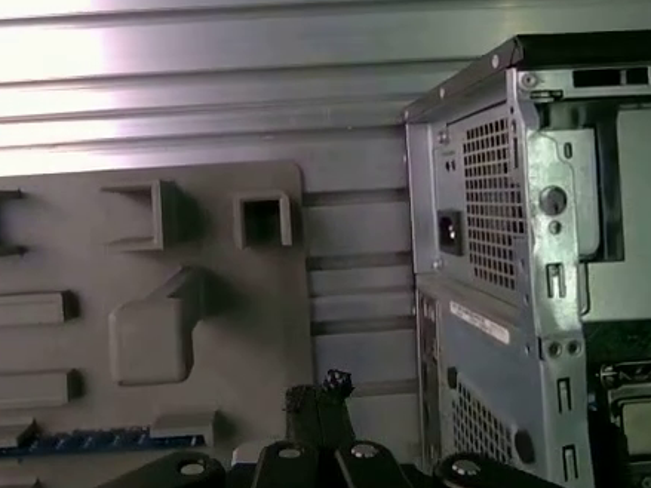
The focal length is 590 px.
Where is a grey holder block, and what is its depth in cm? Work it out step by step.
Position in the image: (150, 330)
Edge pixels: (110, 327), (193, 327)
Apparent span = 193 - 110 = 83 px
Actual span ≈ 3.0 cm
Depth = focal length * actual span / apparent span = 590 * 3.0 / 83 = 21.3 cm
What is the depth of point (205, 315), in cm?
35.4
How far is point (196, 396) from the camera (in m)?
0.353
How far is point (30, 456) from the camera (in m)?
0.328
